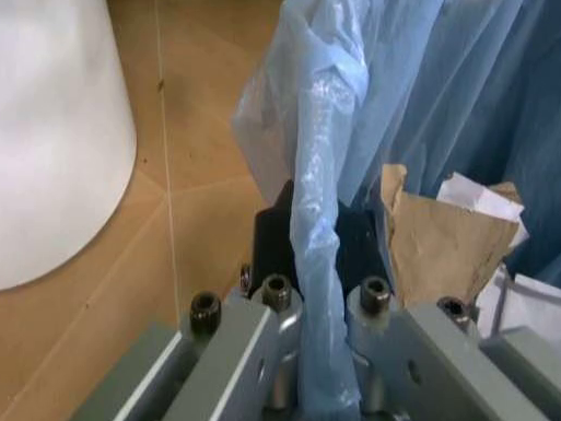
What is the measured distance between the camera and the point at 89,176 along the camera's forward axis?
1.477 feet

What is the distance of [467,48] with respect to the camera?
16.2 cm

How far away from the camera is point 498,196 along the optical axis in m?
0.191

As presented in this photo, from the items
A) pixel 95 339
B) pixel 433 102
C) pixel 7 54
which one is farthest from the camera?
pixel 95 339

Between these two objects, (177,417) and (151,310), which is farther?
(151,310)

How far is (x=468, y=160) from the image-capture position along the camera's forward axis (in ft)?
0.645

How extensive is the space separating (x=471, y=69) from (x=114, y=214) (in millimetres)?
493

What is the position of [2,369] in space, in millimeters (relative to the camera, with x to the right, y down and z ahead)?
(-328, 140, 415)

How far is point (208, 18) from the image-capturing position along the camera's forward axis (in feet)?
2.441

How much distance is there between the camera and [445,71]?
16.8 centimetres

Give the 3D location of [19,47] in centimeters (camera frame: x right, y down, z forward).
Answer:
(-23.8, -11.1, 31.5)

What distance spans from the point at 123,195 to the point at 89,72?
172 mm

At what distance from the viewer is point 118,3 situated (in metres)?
0.750

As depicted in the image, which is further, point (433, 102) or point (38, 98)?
point (38, 98)

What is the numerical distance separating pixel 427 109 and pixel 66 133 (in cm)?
38.4

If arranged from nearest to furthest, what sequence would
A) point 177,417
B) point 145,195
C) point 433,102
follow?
point 177,417 < point 433,102 < point 145,195

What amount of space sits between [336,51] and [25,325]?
0.500 m

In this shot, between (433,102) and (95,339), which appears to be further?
(95,339)

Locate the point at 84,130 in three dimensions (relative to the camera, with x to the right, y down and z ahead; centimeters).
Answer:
(-23.4, -7.2, 41.8)

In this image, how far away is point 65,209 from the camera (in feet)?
1.430

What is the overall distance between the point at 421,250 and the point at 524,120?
74 millimetres

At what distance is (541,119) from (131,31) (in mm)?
728

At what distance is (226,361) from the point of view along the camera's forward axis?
71mm
